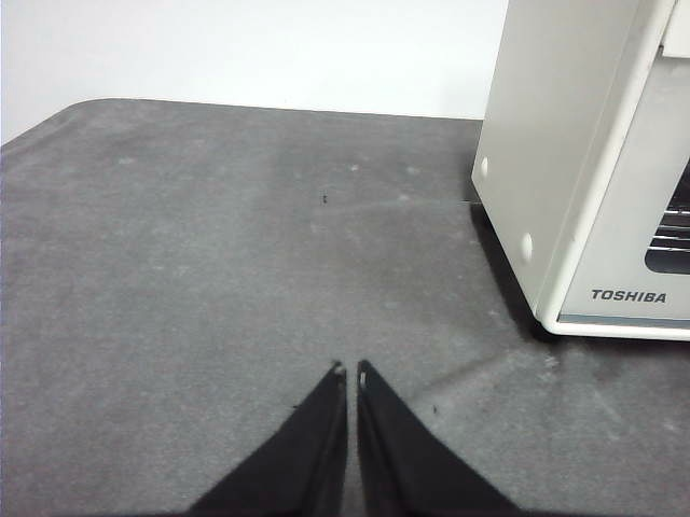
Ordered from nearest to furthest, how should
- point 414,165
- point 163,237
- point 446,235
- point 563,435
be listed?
point 563,435 → point 163,237 → point 446,235 → point 414,165

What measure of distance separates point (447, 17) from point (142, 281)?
50.4cm

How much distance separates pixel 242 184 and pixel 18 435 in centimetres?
29.3

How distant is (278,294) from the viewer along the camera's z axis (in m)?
0.334

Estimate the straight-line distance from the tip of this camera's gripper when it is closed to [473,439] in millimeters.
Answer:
147

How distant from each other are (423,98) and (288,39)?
0.196 metres

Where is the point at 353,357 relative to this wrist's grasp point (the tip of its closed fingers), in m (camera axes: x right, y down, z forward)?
(-0.001, 0.028, 0.165)

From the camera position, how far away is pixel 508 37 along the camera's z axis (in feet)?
1.168

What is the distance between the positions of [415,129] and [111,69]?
413 millimetres

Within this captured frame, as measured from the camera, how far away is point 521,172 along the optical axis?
31.5cm

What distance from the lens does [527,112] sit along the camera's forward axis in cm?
30.9

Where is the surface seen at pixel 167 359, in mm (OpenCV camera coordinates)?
(-105, 57, 279)

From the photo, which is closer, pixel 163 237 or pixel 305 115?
pixel 163 237

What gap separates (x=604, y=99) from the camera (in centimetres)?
21.8

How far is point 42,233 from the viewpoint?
0.383m

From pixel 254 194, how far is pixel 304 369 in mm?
229

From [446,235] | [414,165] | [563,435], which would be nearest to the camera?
[563,435]

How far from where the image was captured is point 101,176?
0.472 meters

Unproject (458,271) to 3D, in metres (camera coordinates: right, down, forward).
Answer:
(0.079, 0.010, 0.368)

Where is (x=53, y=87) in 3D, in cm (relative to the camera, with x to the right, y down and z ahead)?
(-40.8, -23.4, 66.9)

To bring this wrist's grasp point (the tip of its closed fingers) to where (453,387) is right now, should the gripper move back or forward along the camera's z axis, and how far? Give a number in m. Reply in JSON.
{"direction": "forward", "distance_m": 0.149}

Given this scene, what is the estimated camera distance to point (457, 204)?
1.521 ft

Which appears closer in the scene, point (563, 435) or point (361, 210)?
point (563, 435)

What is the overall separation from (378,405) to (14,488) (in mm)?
204

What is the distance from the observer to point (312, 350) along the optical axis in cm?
29.0

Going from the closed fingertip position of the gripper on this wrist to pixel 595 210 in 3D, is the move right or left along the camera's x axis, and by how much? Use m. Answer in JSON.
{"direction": "right", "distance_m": 0.114}

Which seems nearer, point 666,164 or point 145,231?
point 666,164
